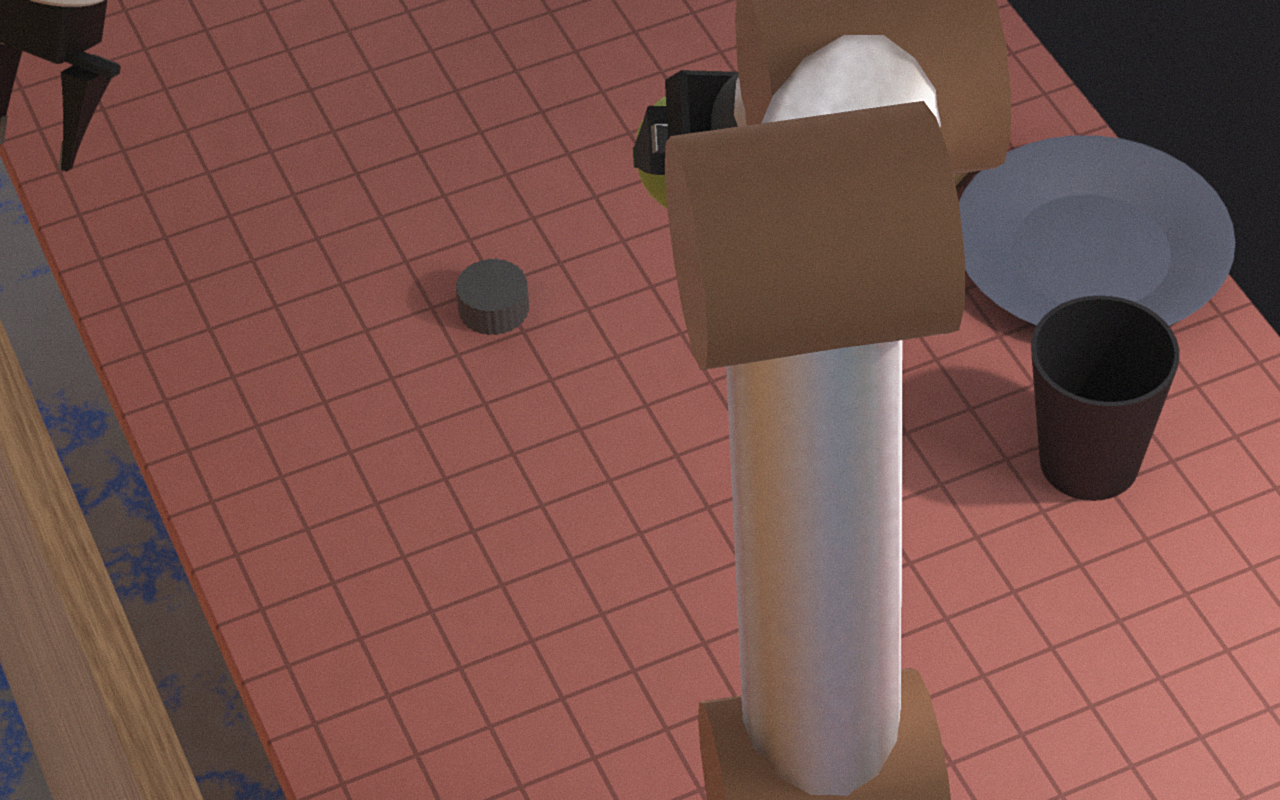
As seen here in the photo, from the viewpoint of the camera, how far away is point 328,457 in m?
1.803

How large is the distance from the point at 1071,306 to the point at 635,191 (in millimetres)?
345

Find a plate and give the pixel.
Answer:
[1095,228]

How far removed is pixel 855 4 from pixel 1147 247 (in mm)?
630

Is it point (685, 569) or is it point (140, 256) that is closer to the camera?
point (685, 569)

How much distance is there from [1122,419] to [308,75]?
652 mm

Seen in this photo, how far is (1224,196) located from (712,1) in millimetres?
564

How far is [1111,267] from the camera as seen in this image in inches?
74.10

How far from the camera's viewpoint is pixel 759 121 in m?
1.347

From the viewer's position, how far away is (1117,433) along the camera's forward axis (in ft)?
5.585

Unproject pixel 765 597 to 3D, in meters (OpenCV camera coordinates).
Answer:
(0.057, 0.089, 1.326)

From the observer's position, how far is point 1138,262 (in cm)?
188.4

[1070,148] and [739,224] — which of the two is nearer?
[739,224]

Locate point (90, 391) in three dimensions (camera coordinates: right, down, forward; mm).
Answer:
(-510, -8, 2720)

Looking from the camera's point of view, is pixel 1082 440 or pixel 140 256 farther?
pixel 140 256

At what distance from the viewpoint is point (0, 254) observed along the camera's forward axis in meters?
2.837

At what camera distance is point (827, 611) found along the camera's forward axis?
1.319 m

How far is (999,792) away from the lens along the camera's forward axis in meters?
1.632
